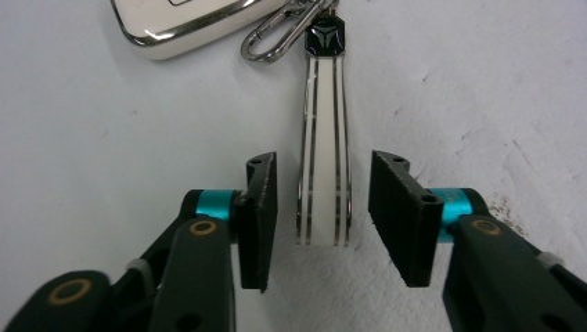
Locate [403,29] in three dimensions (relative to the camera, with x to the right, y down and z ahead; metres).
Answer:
(0.048, -0.059, 0.129)

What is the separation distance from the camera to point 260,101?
0.125 metres

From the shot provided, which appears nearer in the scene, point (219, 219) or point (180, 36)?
point (219, 219)

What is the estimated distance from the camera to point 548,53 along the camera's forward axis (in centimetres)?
12.6

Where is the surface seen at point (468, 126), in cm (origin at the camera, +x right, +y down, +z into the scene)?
(7.1, -1.6, 12.2)

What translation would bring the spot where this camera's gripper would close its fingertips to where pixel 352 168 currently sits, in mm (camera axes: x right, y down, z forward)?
(15, -6, 7)

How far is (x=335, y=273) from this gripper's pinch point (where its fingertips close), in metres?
0.035

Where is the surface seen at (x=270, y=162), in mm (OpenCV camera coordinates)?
(-7, -1, 89)

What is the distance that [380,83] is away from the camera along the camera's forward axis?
12.5cm

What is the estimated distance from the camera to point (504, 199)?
0.117 metres

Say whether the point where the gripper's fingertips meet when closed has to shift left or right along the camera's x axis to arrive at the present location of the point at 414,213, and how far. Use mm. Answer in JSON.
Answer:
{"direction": "right", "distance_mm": 20}

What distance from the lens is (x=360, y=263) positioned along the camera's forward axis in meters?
0.114

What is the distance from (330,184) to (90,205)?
3.76 inches

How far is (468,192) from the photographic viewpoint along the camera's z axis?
3.06 inches

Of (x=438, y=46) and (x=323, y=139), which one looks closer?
(x=323, y=139)

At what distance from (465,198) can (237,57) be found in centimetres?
10.1

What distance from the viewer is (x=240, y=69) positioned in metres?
0.127

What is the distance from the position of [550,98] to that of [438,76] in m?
0.046

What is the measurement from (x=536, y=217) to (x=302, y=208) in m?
0.093

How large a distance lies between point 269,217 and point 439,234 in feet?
0.141

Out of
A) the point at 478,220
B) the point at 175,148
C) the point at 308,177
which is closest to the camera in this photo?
the point at 478,220

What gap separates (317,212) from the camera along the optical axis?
9.6 cm

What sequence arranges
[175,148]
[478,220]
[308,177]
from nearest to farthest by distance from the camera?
[478,220] → [308,177] → [175,148]

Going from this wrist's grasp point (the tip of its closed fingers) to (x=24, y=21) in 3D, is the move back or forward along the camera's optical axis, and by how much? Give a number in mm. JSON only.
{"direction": "forward", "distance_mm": 20}

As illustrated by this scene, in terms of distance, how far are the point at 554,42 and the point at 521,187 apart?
65 mm

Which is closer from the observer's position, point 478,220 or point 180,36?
point 478,220

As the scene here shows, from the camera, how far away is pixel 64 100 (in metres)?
0.126
